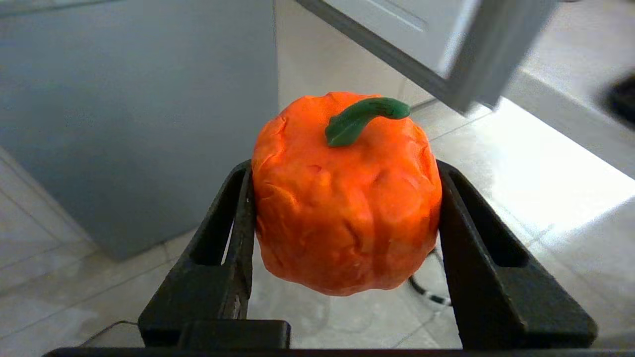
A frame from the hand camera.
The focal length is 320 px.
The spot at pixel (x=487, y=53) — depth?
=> Maybe 0.341 metres.
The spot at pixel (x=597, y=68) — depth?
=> Maybe 0.389 metres.
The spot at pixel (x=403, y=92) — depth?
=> Maybe 1.513 metres.
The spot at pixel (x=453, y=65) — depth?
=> Maybe 0.373 metres.
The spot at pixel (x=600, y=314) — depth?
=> Maybe 1.102 metres.
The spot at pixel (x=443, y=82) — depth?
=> Maybe 0.396 metres.
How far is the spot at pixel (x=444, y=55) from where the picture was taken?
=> Roughly 0.375 metres from the viewpoint.
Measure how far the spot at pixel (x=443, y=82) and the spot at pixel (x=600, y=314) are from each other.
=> It comes to 1.226 metres.
